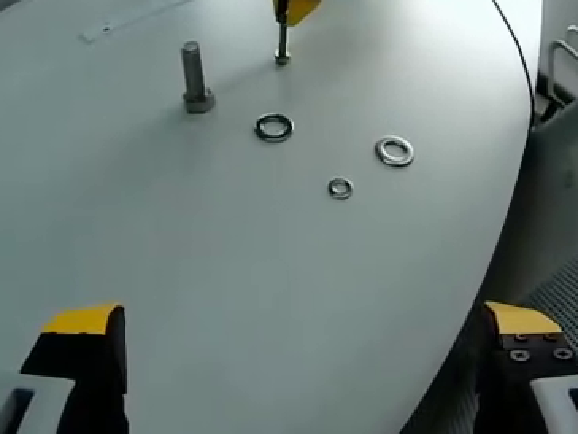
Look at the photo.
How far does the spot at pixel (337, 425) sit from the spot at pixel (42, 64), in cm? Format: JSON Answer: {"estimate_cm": 54.8}
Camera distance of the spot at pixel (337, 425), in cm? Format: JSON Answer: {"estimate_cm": 16.4}
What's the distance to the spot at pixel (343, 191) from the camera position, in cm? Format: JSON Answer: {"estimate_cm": 25.8}
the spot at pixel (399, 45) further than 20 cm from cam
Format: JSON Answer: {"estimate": true}
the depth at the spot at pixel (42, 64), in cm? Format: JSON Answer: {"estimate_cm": 35.9}
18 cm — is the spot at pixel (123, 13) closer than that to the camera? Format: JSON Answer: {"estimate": false}
